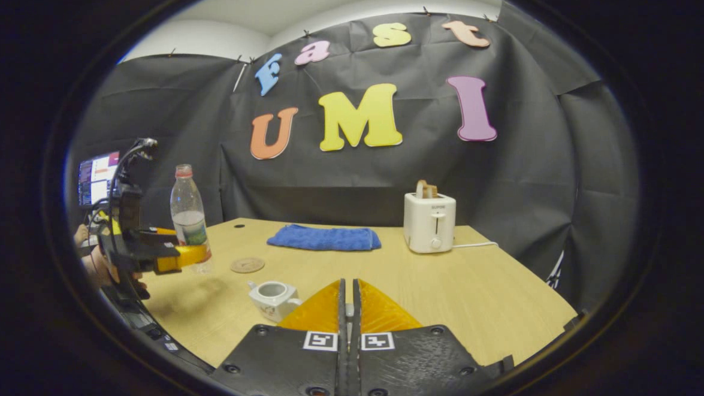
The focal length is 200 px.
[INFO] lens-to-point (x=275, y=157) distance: 35.3 inches
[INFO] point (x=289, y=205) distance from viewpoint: 34.5 inches
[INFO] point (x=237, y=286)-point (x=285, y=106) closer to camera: point (x=237, y=286)
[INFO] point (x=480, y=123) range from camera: 19.8 inches
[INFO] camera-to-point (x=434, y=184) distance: 25.4 inches
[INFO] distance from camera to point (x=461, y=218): 25.7 inches
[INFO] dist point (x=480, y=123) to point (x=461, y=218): 16.3 inches
